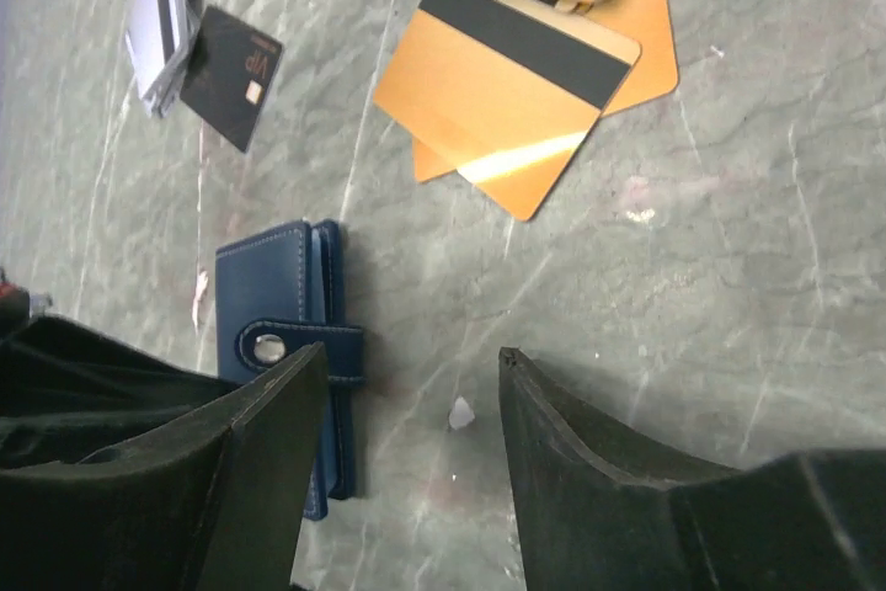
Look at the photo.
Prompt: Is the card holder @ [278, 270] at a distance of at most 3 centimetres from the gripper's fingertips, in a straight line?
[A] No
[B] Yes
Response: [A]

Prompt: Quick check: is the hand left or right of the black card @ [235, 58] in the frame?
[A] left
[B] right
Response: [B]

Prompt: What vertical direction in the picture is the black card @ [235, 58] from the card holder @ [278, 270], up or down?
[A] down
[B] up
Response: [B]

